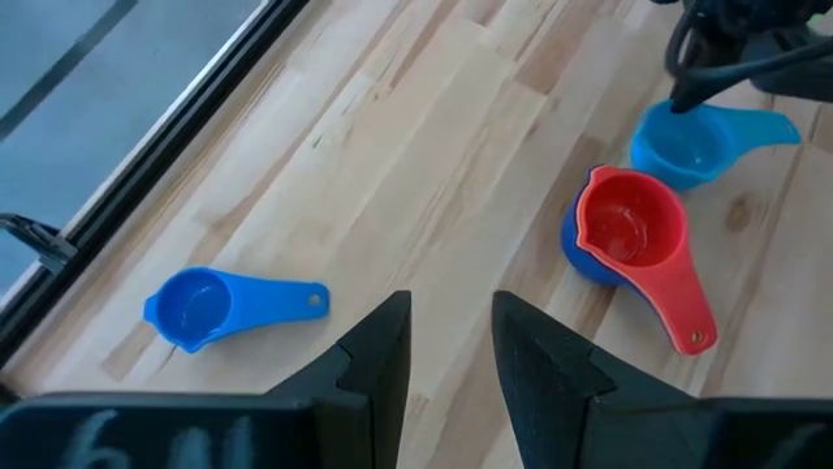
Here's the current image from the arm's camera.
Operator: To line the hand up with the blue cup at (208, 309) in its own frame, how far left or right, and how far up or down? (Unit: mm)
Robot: left by 183 / down by 117
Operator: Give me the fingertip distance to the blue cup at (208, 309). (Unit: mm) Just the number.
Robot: 299
